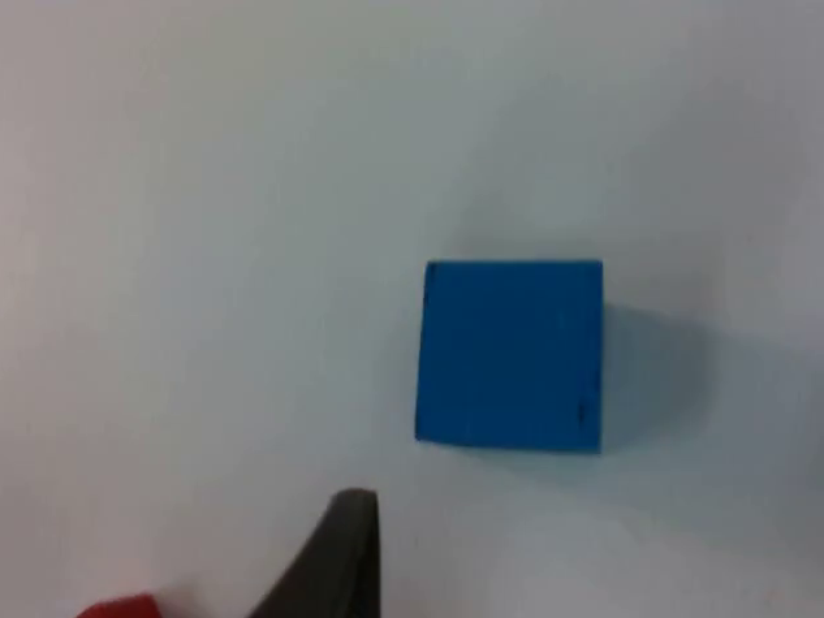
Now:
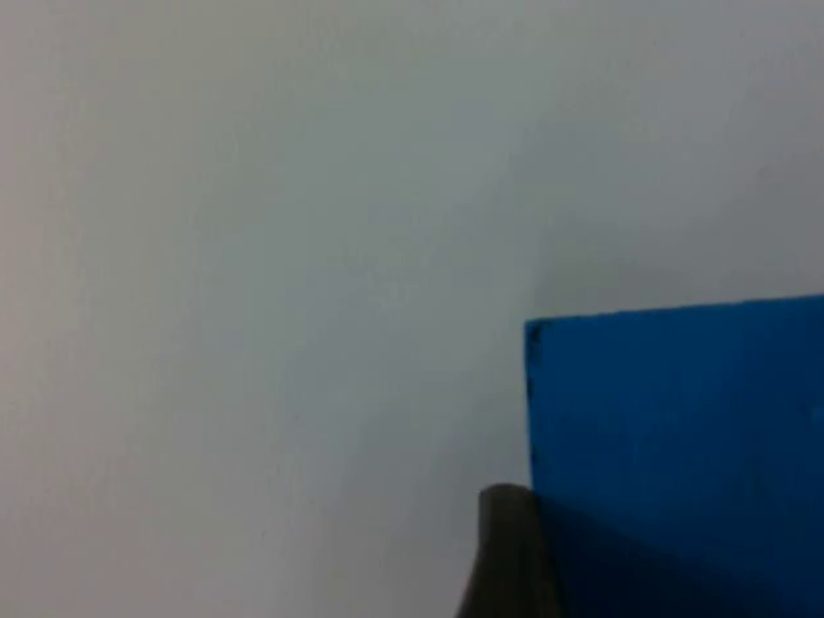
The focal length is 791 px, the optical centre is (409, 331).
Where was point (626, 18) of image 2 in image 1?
[539, 60]
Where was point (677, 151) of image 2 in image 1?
[568, 154]
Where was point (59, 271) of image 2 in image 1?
[156, 233]
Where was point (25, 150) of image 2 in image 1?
[122, 145]
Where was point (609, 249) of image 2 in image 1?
[524, 218]
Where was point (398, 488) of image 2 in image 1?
[392, 371]
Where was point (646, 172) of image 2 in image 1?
[548, 168]
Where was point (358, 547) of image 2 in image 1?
[368, 407]
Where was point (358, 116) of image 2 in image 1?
[360, 125]
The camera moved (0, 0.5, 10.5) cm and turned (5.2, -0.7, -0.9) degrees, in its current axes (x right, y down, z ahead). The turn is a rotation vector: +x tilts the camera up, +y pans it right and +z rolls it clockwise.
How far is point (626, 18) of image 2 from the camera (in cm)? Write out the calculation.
Match in image 1: (539, 60)
Lens distortion: small
With the camera's turn undone = (539, 60) rotated by (-5.2, 0.7, 0.9) degrees = (549, 140)
Parallax in y = 140 - 18 = 122 px
Pixels from centre = 140 - 331 = -191 px
Depth = (focal length * move down - pixels from centre * move ahead) / parallax = (791 * 0.5 - (-191) * 10.5) / 122 = (395.5 - (-2005.5)) / 122 = 2401 / 122 = 19.7 cm
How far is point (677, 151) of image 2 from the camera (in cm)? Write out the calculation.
Match in image 1: (568, 154)
Lens distortion: small
With the camera's turn undone = (568, 154) rotated by (-5.2, 0.7, 0.9) degrees = (578, 230)
Parallax in x = 578 - 677 = -99 px
Pixels from centre = 578 - 409 = 169 px
Depth = (focal length * move right - pixels from centre * move ahead) / parallax = (791 * 0 - 169 * 10.5) / (-99) = (0 - 1774.5) / (-99) = -1774.5 / (-99) = 17.9 cm
